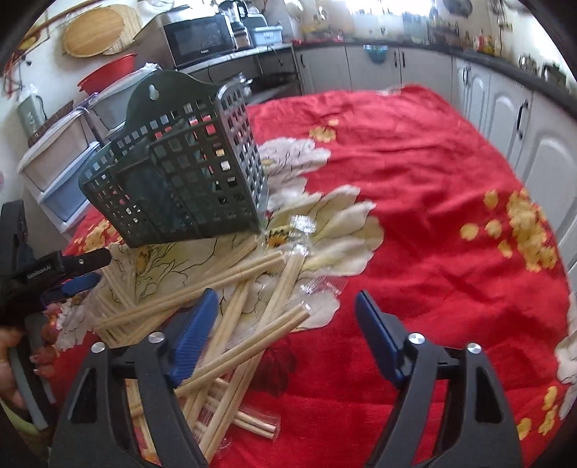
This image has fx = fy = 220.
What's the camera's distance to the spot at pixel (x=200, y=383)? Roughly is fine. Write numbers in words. eleven centimetres
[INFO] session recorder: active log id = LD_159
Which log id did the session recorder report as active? The active log id was LD_159.
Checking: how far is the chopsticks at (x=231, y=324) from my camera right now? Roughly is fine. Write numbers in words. thirteen centimetres
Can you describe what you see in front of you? A table covered with a red cloth with a floral pattern has a dark perforated basket standing on it and a loose pile of long wooden sticks in front. Black gripper fingers reach in from the bottom of the view, and a hand is holding something black at the left edge. Behind the table is a kitchen with pale cabinets, a dark countertop and a microwave.
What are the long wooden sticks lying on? They are lying on the red floral cloth that covers the table.
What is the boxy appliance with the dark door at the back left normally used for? Heating food.
